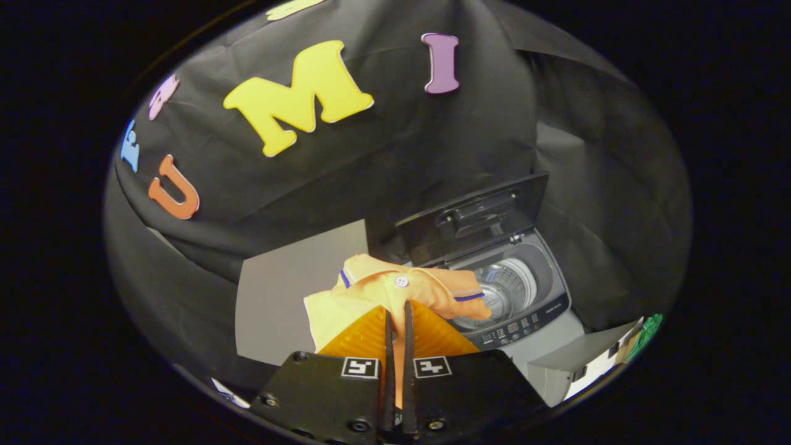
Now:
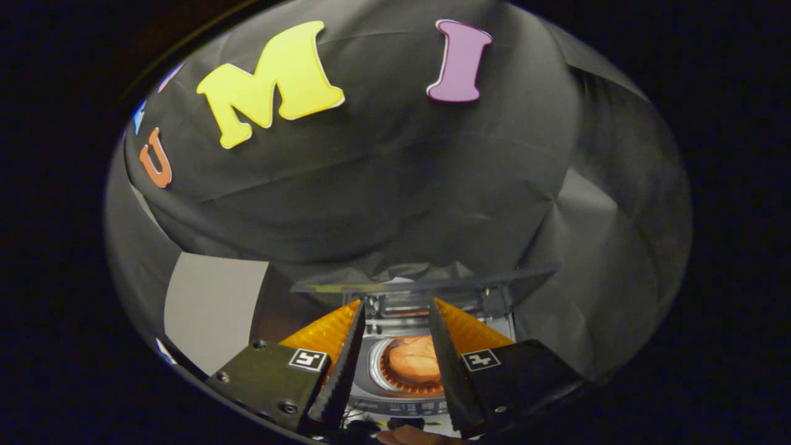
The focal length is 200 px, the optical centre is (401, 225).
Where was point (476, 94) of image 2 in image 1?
[456, 84]
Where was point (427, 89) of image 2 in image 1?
[425, 87]
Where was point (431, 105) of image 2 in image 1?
[429, 97]
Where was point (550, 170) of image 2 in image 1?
[523, 128]
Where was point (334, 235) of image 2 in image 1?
[373, 217]
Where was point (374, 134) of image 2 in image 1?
[394, 125]
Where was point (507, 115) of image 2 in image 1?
[481, 95]
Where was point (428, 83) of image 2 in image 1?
[425, 83]
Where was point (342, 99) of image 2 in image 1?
[372, 102]
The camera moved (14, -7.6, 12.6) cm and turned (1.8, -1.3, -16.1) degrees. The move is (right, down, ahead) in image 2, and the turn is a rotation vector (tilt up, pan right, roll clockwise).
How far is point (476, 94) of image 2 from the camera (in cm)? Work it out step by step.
Same point in image 1: (456, 84)
Lens distortion: too large to triangulate
Estimated depth ≈ 33.7 cm
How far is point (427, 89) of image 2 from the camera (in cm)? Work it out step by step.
Same point in image 1: (425, 87)
Lens distortion: too large to triangulate
Estimated depth ≈ 32.6 cm
